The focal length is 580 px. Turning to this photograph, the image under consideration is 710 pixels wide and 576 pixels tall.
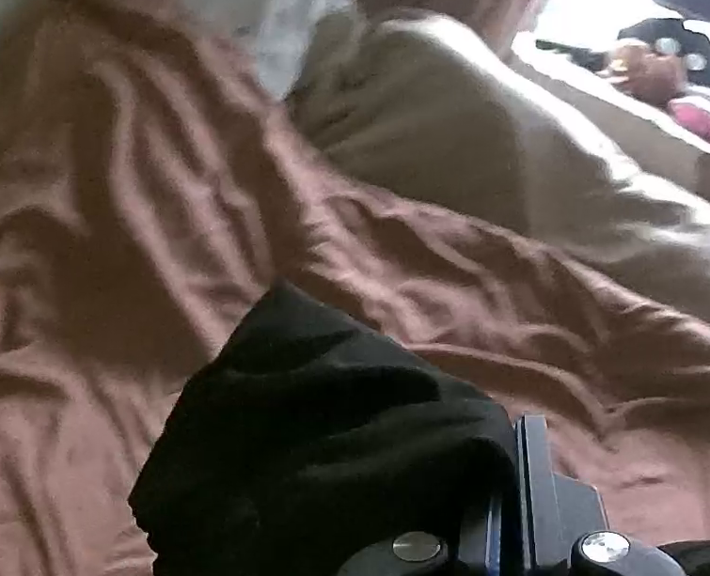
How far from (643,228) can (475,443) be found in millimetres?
890

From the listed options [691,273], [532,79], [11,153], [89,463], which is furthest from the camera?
[532,79]

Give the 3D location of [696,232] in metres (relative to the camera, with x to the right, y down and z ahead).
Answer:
(0.581, -0.097, 0.862)

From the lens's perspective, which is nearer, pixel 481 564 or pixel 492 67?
pixel 481 564

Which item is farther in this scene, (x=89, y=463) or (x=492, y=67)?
(x=492, y=67)

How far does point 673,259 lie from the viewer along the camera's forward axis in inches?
32.18

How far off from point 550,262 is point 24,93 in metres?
0.652

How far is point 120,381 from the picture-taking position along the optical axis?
0.453 meters

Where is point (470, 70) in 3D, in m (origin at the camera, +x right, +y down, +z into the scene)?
(0.166, -0.333, 0.827)

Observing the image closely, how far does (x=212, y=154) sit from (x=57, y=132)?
0.564ft

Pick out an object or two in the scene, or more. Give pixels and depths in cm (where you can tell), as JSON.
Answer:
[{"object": "black garment", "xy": [322, 428]}, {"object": "rumpled brown bedspread", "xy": [58, 156], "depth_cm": 50.8}]

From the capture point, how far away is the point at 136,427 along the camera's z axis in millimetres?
424

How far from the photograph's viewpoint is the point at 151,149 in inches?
21.69

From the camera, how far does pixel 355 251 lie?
637mm

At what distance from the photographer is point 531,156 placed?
2.705 ft

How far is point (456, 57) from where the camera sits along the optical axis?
32.62 inches

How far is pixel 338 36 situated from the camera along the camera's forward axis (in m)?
0.850

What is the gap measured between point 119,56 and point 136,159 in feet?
0.492
